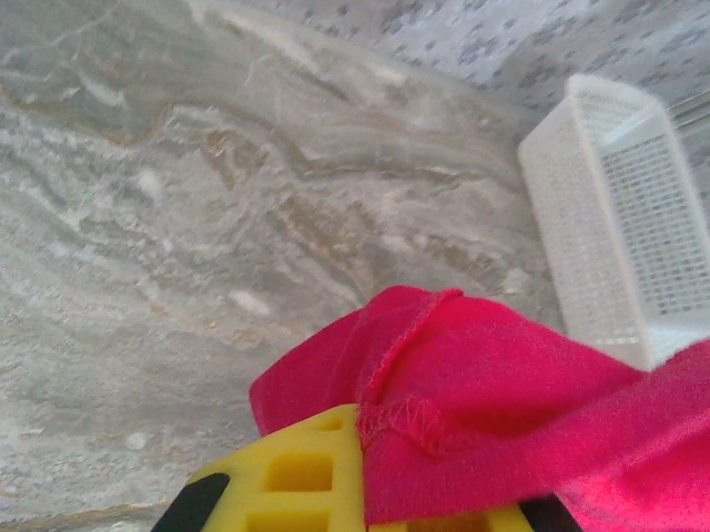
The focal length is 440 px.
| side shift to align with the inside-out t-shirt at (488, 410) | right: 2.1cm |
